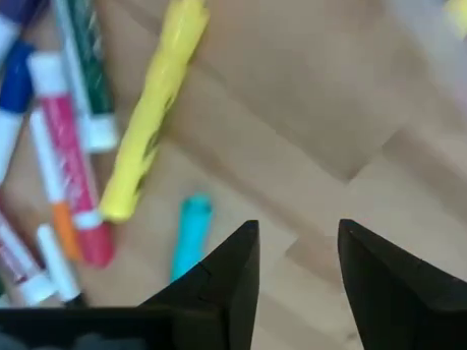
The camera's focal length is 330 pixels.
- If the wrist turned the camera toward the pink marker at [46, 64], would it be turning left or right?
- left
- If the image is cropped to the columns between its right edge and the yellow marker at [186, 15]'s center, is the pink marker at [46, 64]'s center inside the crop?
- no
